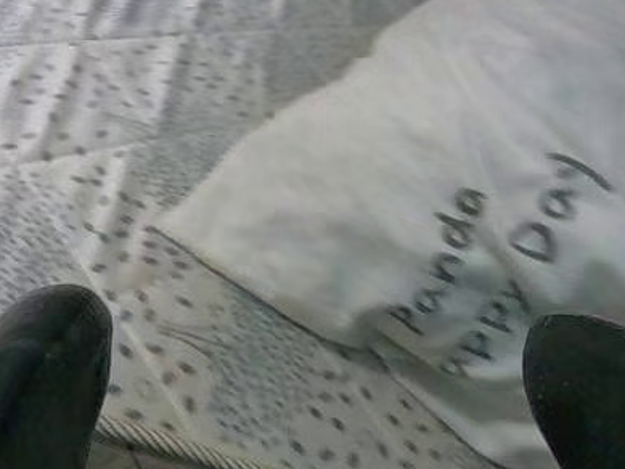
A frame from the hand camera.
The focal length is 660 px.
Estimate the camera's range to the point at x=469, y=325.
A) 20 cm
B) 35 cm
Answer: B
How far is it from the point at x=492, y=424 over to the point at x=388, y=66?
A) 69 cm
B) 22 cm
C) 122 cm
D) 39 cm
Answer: B
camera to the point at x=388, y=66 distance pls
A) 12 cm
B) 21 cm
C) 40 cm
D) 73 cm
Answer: C
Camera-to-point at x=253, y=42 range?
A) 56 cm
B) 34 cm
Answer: A
